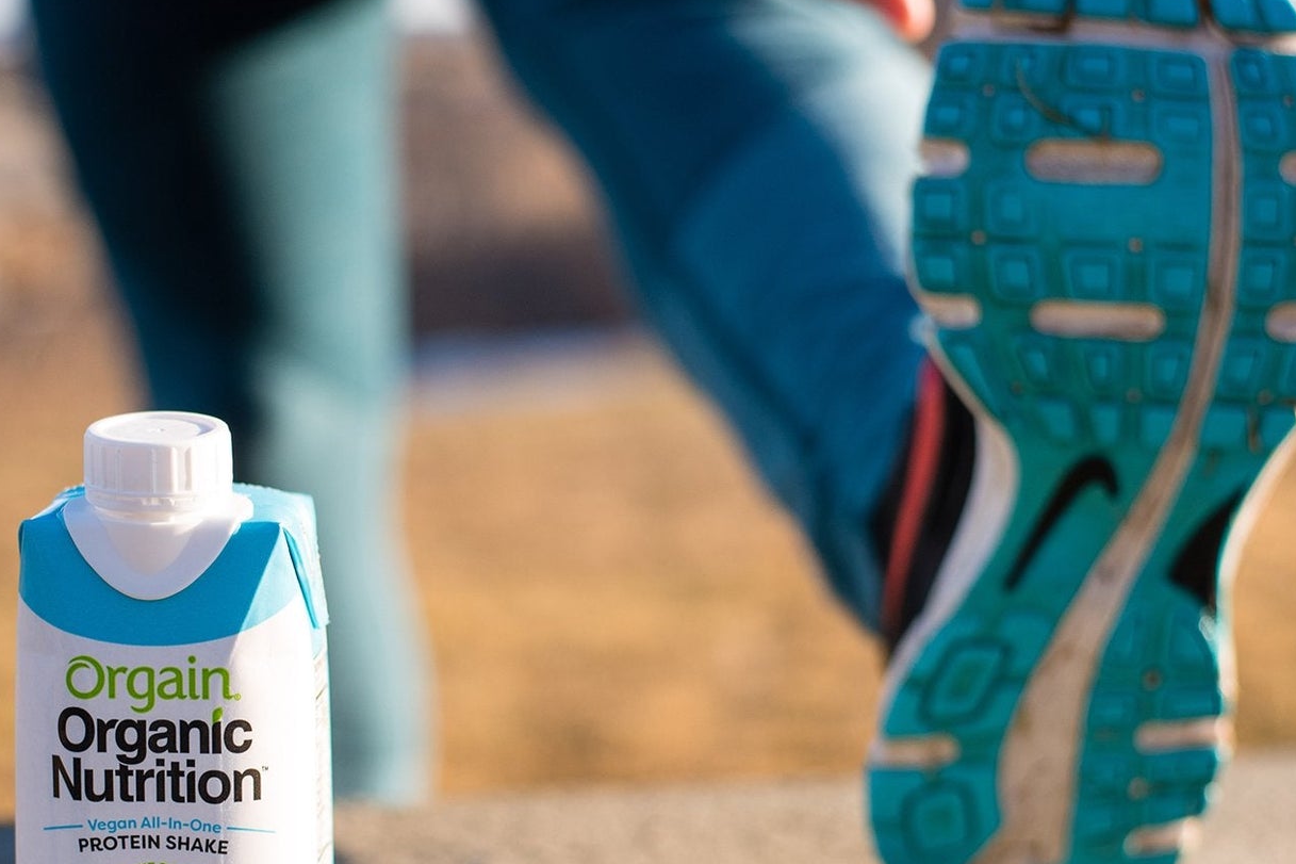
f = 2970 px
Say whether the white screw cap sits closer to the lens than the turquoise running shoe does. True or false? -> True.
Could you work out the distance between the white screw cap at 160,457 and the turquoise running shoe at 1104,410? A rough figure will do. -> 10 in.
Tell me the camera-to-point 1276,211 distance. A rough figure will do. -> 31 in.
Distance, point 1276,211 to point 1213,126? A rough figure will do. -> 1 in.
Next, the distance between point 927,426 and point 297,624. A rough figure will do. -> 9 in.
